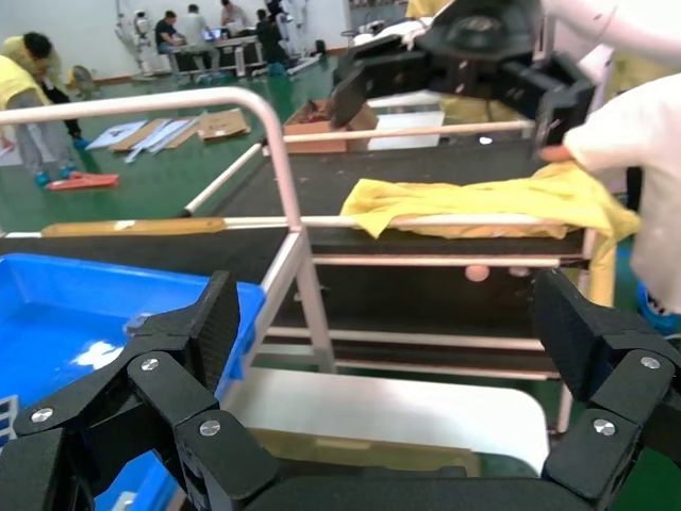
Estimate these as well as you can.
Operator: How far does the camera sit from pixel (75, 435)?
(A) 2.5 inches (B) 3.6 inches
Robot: (B)
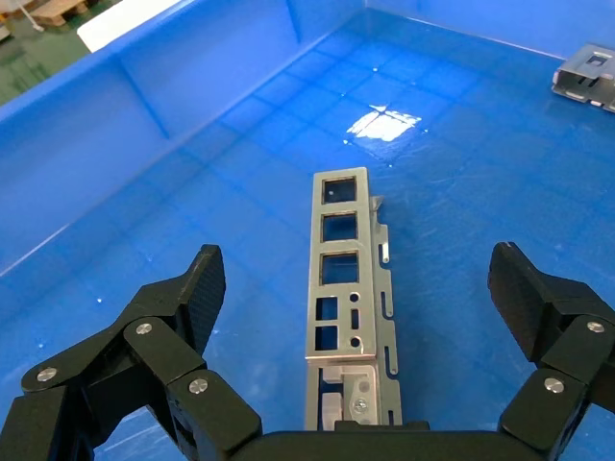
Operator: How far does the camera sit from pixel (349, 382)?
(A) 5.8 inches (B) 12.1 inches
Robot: (A)
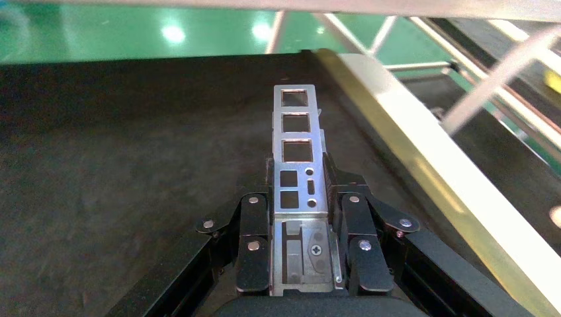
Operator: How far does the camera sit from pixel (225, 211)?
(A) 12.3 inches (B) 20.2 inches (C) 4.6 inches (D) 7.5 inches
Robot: (C)
